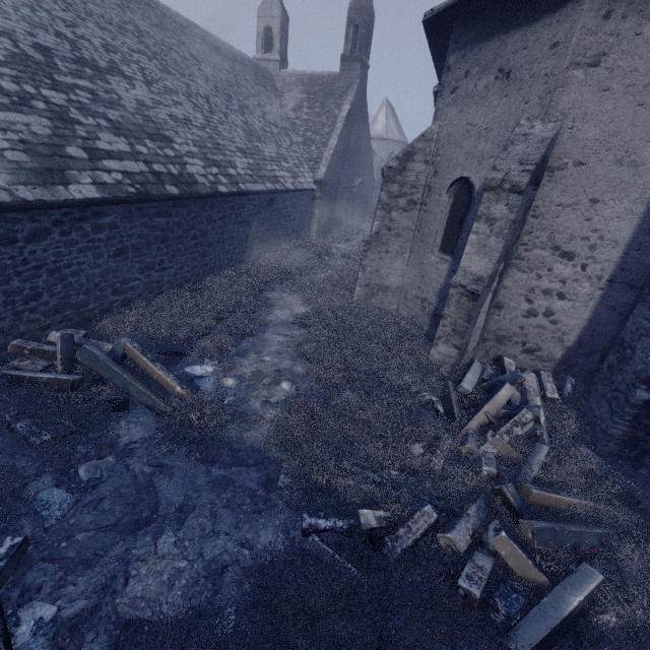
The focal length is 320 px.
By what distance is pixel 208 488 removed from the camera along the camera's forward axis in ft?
13.8

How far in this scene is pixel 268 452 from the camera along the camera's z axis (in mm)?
4711

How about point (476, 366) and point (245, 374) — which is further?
point (476, 366)

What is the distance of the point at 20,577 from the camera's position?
3.16m

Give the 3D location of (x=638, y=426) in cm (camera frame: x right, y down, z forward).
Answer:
(506, 163, 525)

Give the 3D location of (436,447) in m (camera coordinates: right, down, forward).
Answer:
(1.67, 1.84, 4.88)

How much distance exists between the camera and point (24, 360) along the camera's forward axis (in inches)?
217

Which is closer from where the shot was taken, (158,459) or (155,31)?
(158,459)

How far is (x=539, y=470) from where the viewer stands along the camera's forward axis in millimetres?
4719

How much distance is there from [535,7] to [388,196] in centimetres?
420

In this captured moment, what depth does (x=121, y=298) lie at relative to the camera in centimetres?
754

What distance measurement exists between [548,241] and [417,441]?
15.3 ft

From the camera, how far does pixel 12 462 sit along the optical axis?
4.12 m

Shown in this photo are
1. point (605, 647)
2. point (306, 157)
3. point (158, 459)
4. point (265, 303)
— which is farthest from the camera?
point (306, 157)

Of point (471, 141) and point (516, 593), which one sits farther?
point (471, 141)

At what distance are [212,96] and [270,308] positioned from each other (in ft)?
30.3

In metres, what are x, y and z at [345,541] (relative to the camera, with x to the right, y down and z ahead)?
(0.22, 2.33, 3.49)

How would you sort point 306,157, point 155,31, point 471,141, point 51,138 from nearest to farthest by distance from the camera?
1. point 51,138
2. point 471,141
3. point 155,31
4. point 306,157

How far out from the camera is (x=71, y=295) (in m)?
6.45

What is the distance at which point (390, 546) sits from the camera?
3.44 metres

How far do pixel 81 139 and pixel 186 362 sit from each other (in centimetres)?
507

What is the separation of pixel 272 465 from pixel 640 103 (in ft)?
26.4

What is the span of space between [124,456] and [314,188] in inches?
583
